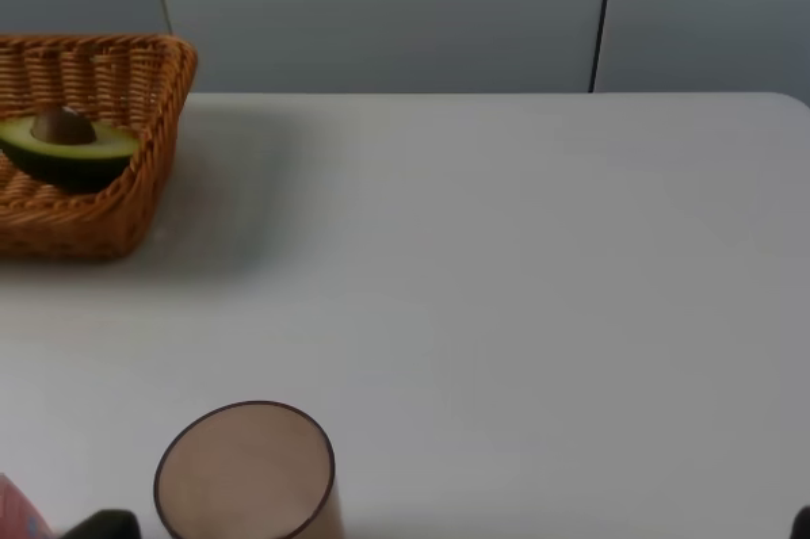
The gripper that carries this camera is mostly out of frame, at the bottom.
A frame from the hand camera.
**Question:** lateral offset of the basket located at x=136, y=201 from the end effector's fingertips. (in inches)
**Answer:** Left by 7.0 inches.

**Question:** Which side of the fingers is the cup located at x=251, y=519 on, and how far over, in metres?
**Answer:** Left by 0.087 metres.

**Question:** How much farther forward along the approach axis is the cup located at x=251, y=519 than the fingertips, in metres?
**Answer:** 0.217 metres.

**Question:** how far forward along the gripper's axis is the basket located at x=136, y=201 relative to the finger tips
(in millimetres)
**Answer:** 381 millimetres.

